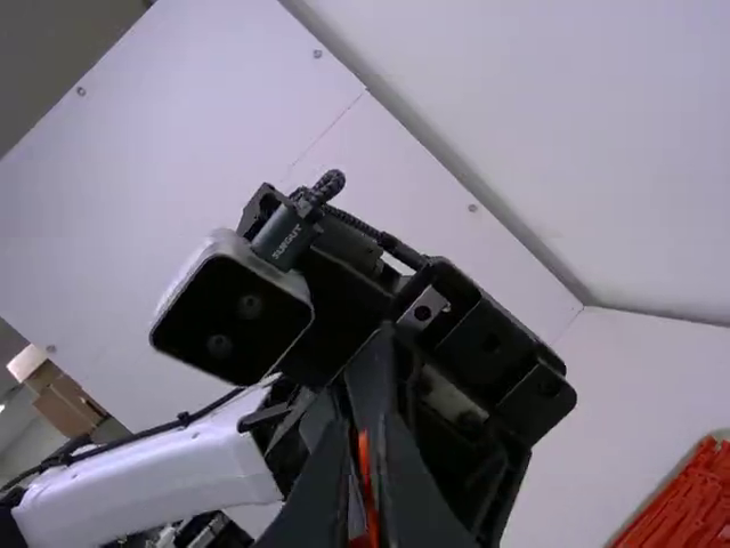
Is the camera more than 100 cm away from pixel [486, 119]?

nope

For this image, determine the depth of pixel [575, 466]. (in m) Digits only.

0.605

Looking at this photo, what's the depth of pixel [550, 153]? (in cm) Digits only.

63.3

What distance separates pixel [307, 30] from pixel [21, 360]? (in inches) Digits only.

108.4

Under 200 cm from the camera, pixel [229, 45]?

yep

